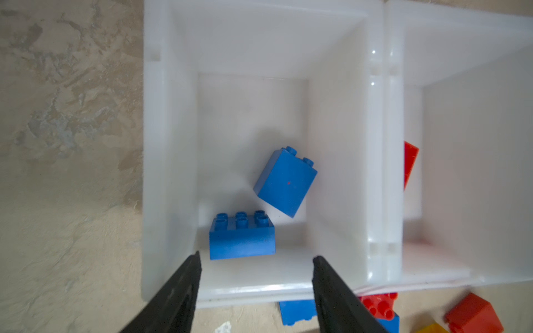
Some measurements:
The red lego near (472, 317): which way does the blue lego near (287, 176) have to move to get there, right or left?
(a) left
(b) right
(b)
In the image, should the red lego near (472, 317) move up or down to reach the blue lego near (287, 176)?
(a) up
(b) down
(a)
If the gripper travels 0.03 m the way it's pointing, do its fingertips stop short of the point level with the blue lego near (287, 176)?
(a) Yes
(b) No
(a)
